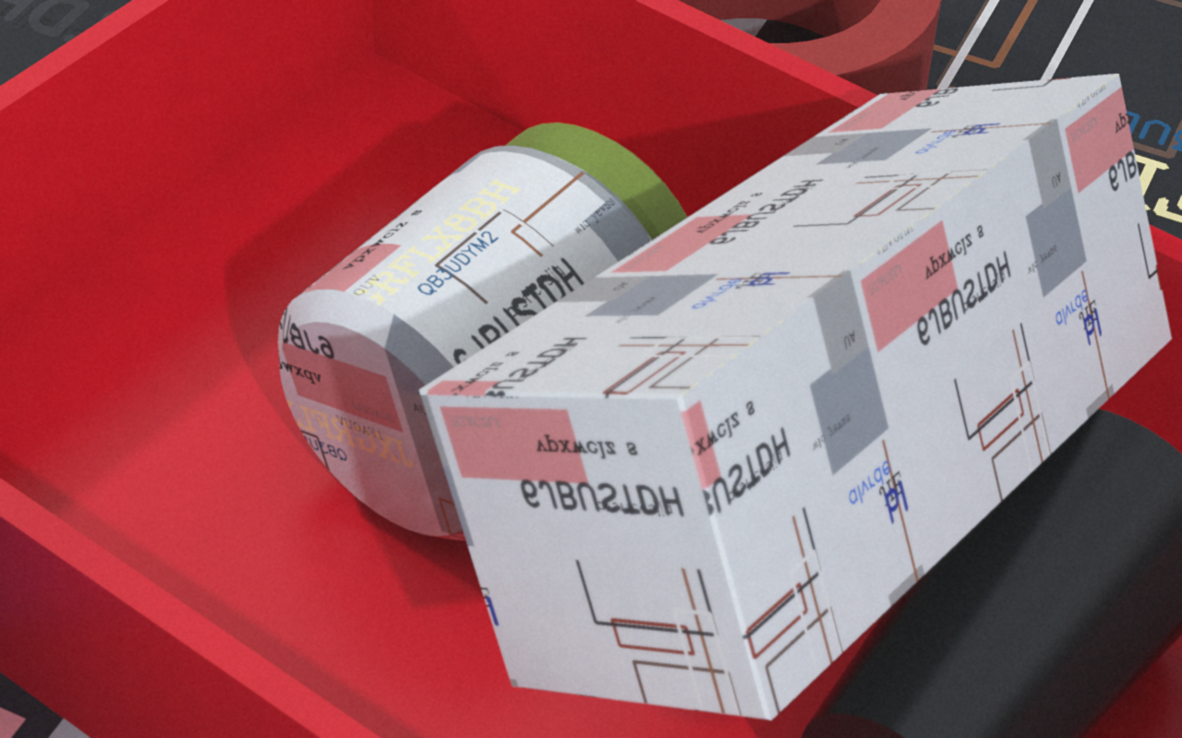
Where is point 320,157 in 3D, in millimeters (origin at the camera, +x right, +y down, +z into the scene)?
(-86, -68, 731)

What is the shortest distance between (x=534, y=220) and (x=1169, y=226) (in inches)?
9.26

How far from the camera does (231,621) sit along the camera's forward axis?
23.66 inches

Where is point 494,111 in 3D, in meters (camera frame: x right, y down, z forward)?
(-0.031, -0.084, 0.746)

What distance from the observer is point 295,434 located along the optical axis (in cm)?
64.8

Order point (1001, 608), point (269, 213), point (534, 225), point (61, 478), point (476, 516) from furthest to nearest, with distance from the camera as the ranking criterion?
point (269, 213) > point (61, 478) > point (534, 225) > point (1001, 608) > point (476, 516)

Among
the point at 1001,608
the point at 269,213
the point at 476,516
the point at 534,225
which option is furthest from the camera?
the point at 269,213

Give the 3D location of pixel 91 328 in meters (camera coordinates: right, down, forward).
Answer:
(-0.147, -0.012, 0.675)

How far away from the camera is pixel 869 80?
0.70 metres

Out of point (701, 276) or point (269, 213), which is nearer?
point (701, 276)

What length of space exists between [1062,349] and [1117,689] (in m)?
0.08

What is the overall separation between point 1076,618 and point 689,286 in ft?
0.40

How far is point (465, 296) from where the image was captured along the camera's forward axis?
57.6 cm

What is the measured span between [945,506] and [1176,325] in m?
0.13

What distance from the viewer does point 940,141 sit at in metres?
0.56

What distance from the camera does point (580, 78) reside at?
71.0cm

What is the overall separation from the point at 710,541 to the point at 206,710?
5.39 inches

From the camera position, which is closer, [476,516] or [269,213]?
[476,516]

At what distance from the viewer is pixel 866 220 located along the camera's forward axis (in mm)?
518

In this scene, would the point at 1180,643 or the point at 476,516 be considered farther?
the point at 1180,643

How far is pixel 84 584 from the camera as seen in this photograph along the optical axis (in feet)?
1.71

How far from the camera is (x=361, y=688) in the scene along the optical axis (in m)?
0.59

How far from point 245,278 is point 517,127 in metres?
0.11
